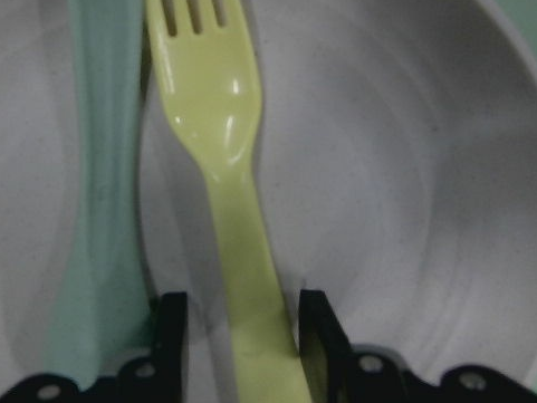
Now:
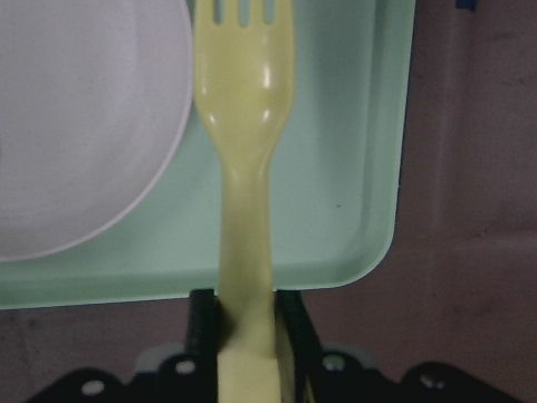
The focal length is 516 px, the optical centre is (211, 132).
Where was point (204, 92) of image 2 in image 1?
moved
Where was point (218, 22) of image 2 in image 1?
moved
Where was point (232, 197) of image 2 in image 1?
moved
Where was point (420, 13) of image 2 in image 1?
out of view
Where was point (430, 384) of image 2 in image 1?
on the gripper
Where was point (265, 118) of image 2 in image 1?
moved
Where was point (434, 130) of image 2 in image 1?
out of view
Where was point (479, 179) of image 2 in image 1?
out of view
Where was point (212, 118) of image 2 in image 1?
moved
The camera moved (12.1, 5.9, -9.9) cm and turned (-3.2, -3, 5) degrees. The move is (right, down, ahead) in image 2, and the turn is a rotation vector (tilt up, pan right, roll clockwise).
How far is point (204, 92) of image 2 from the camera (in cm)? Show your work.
In image 1: it moved, so can't triangulate
Depth ≈ 16.5 cm
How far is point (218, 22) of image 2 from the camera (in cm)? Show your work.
In image 1: it moved, so can't triangulate
Depth ≈ 17.0 cm
